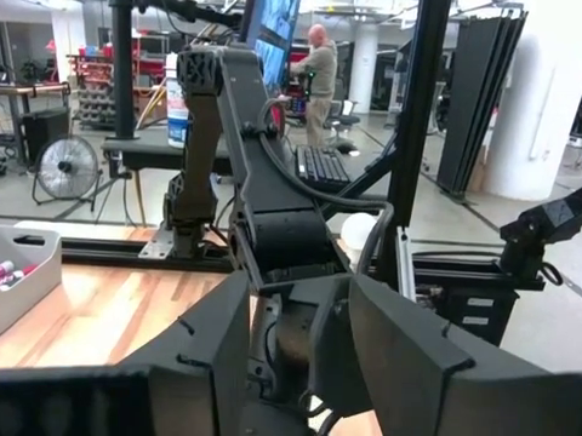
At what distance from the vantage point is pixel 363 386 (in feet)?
0.744

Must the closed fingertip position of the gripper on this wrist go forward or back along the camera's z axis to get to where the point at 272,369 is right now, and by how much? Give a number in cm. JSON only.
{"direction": "forward", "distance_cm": 16.5}

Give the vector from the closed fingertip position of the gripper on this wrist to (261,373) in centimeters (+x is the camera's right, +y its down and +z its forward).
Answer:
(-2.6, 9.3, 17.2)

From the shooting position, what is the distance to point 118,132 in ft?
3.274

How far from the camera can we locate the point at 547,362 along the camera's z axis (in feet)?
5.884

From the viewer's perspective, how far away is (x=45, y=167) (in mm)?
3091

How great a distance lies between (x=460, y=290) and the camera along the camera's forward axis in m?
0.705

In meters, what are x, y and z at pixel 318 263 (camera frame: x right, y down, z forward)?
(0.021, 0.035, 0.308)

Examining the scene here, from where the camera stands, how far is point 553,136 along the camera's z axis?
3.611 meters

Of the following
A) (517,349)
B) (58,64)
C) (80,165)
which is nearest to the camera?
(517,349)

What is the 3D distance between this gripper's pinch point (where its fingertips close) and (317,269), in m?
0.194

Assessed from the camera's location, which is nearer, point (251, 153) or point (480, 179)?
point (251, 153)

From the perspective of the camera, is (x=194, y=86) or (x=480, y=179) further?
(x=480, y=179)

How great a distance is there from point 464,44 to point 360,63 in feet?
4.387

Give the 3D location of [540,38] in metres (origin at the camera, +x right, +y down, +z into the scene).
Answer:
(2.108, -1.528, 3.439)

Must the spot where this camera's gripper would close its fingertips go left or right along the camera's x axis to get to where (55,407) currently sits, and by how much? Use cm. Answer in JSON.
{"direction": "left", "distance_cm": 2.6}

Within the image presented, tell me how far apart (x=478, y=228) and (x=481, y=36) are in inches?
65.56

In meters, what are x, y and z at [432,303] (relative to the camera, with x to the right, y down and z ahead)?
(0.251, 0.153, 0.713)

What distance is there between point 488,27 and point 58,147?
12.167ft

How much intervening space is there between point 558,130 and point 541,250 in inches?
140.66

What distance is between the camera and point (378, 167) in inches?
25.02

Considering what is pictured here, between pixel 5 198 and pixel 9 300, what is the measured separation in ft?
11.203

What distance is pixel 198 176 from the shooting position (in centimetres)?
58.5

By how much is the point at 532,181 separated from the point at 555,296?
176.9 centimetres

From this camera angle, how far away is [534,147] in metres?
3.661

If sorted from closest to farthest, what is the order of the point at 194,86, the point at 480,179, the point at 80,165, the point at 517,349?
the point at 194,86, the point at 517,349, the point at 80,165, the point at 480,179

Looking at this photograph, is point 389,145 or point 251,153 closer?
point 251,153
